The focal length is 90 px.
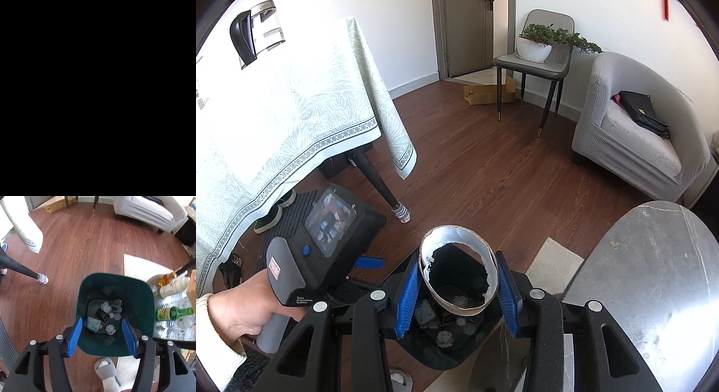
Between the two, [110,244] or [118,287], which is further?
[110,244]

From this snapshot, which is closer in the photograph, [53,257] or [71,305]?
[71,305]

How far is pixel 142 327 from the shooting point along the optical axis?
0.278 metres

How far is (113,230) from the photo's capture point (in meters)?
0.681

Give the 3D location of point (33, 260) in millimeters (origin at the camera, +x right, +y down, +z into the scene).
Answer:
(-500, -256, 549)

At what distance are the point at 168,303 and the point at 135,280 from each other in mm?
303

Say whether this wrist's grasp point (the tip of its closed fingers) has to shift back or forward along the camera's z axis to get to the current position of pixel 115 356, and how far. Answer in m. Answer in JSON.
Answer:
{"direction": "forward", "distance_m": 0.062}

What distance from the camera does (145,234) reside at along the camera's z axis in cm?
72.4

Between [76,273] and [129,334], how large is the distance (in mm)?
516

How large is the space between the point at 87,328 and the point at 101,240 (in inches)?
24.68

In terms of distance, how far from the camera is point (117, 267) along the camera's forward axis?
0.579 metres

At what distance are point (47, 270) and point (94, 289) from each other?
39.6 centimetres

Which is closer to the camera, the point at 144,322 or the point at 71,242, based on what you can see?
the point at 144,322

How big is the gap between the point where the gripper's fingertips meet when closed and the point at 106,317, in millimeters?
326

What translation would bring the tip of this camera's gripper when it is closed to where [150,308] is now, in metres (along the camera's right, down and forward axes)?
(0.158, 0.009, 0.122)

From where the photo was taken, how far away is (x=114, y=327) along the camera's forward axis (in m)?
0.458

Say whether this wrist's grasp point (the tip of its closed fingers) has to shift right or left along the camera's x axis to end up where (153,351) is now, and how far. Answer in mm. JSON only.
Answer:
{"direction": "right", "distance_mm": 39}

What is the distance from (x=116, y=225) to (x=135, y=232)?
19.6 centimetres

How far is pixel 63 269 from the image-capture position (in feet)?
1.790

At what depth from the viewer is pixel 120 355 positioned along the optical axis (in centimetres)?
19.7

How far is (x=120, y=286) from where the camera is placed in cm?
31.5

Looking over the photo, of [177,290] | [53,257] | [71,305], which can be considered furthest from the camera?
[53,257]

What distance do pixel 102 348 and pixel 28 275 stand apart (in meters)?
0.452

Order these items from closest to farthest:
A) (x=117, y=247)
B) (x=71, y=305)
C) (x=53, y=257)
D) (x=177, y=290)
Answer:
1. (x=177, y=290)
2. (x=71, y=305)
3. (x=53, y=257)
4. (x=117, y=247)

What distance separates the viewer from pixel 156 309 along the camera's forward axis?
39.1 centimetres

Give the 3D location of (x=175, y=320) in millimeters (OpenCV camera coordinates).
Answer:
(318, 109, 270)

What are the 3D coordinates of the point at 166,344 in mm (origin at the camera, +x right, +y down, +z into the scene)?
(62, 47, 58)
